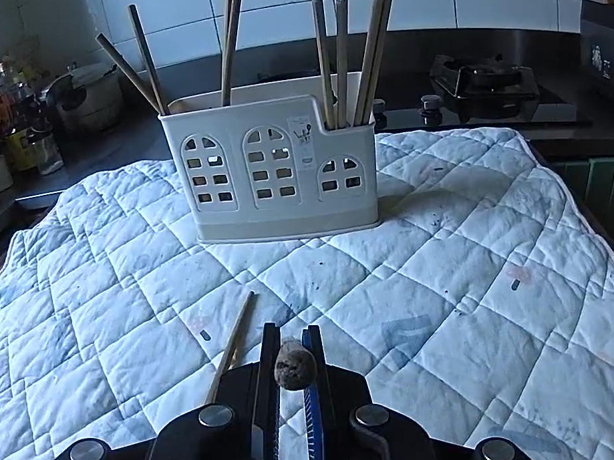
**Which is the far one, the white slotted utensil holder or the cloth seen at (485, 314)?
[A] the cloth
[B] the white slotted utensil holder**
B

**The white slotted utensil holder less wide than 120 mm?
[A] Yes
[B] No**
B

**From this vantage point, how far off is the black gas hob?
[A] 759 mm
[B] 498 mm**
A

